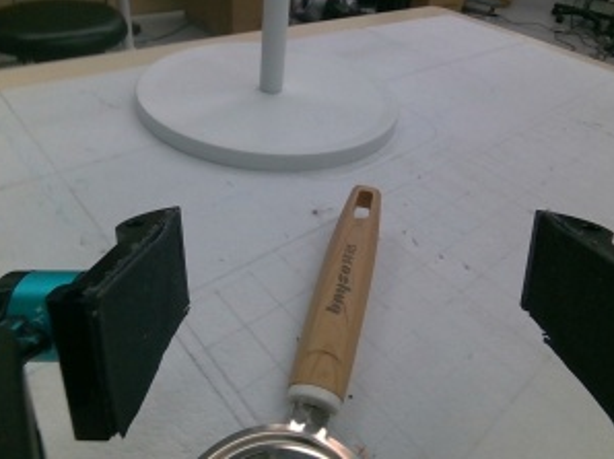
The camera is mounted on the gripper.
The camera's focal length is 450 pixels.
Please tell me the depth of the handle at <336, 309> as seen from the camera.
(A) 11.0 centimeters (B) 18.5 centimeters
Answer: B
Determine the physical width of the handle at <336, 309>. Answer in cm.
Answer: 2.2 centimeters
